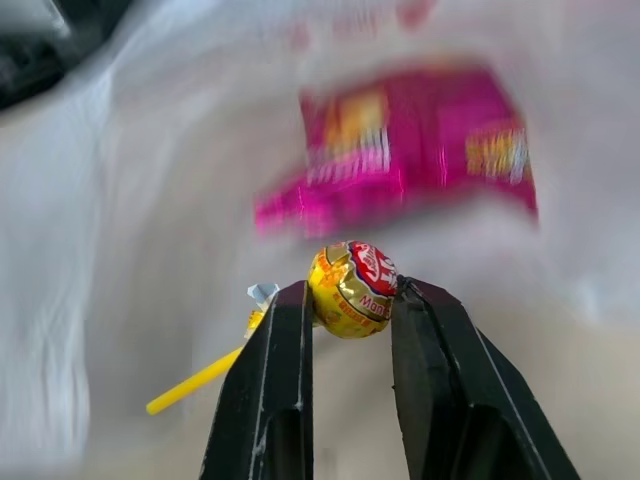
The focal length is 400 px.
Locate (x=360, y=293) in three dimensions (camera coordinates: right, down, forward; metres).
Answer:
(0.011, 0.013, 0.092)

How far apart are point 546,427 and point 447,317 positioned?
0.075 feet

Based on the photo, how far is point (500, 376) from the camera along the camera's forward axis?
0.208ft

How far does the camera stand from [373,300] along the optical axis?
0.092m

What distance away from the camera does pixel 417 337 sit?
0.236ft

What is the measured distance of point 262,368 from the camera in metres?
0.066

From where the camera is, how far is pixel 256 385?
0.063m

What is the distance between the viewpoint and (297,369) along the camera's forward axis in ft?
0.213

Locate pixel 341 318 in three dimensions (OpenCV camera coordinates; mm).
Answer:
(6, 19, 93)

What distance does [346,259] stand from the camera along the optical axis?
96 mm

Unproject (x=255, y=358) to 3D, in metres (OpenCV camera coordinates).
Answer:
(-0.010, 0.021, 0.068)

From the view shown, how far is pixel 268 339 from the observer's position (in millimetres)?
71

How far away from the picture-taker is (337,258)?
3.82 inches
